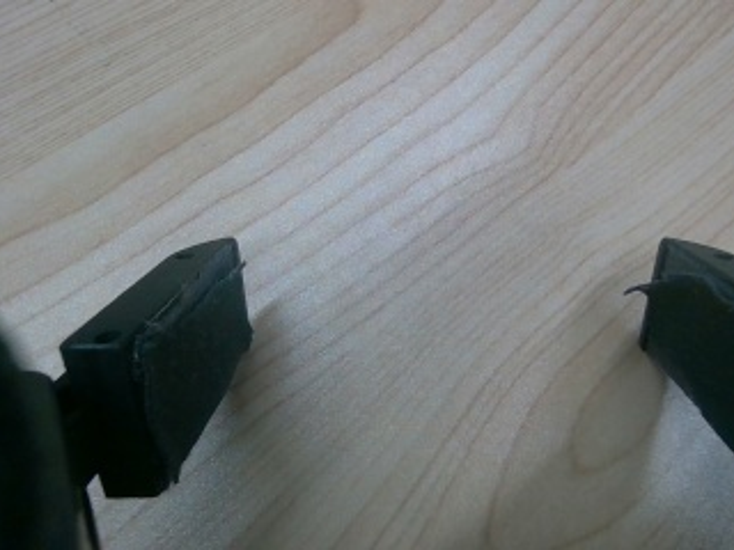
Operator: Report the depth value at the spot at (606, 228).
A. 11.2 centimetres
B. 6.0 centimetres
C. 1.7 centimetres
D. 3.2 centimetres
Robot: A.
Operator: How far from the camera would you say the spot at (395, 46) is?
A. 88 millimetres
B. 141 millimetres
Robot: B.
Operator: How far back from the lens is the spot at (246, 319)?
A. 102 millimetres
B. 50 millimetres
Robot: A.
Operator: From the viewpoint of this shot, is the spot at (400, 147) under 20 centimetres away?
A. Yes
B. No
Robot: A.
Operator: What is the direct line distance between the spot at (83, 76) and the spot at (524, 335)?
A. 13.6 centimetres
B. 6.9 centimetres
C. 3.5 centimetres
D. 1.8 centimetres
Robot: A.
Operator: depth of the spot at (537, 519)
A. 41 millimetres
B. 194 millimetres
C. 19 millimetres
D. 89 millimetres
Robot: D.
